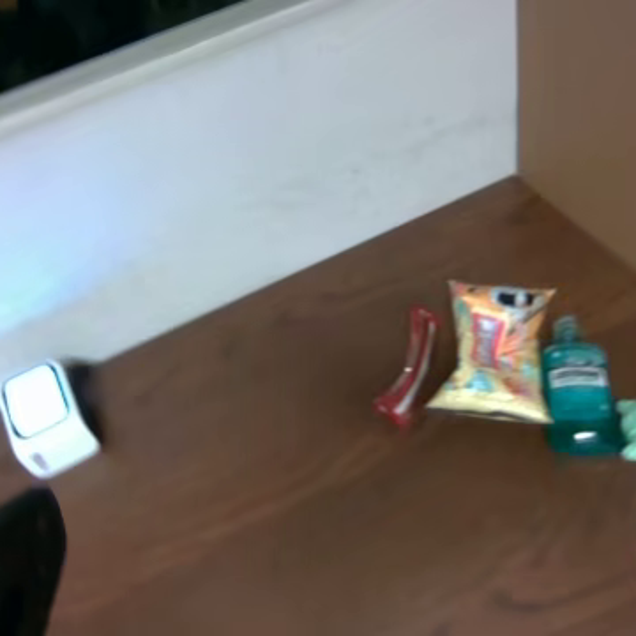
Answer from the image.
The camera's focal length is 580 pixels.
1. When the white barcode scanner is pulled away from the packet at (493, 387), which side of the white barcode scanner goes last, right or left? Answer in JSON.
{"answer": "right"}
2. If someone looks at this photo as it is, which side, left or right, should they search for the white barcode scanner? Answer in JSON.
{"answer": "left"}
